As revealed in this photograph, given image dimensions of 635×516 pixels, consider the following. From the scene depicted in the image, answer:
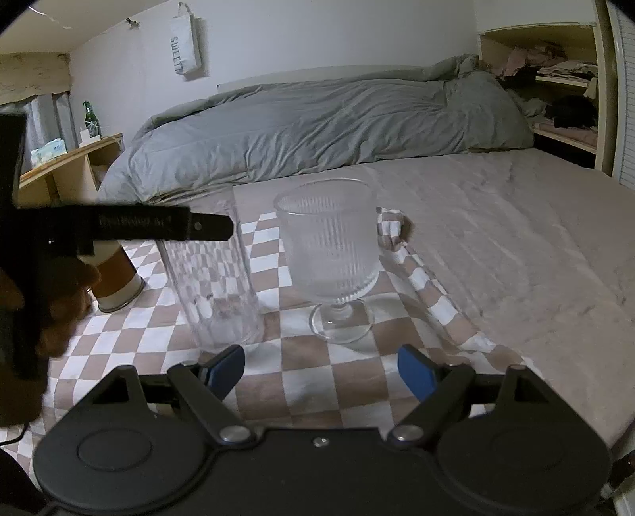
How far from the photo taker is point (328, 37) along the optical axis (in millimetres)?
1032

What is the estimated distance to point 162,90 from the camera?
104.6 cm

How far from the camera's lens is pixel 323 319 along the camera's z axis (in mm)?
267

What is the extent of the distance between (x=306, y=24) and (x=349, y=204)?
1357 millimetres

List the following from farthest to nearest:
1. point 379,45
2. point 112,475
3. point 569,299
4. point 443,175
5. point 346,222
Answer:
point 379,45 > point 443,175 > point 569,299 > point 346,222 > point 112,475

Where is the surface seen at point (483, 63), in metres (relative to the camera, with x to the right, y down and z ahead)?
(0.826, -1.105, 1.068)

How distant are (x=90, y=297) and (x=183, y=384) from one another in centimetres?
41.3

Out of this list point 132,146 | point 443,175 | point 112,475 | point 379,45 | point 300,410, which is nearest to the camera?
point 112,475

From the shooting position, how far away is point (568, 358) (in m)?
0.24

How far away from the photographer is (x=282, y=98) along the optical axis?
1.04m

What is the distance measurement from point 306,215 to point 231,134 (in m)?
0.95

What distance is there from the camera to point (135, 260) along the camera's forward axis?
0.43 m

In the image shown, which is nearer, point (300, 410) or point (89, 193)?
point (300, 410)

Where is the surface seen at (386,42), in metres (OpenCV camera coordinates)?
(0.298, -1.114, 1.060)

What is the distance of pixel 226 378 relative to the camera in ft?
0.36

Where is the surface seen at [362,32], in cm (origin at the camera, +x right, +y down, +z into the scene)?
(17.7, -114.0, 102.6)

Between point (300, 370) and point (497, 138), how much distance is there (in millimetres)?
1188

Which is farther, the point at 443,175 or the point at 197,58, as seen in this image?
the point at 197,58

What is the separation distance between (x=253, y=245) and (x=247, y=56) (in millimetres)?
1176

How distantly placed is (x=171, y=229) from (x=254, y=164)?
912mm

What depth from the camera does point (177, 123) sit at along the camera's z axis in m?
1.00

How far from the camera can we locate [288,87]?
1085 millimetres

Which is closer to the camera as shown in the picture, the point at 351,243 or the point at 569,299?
the point at 351,243
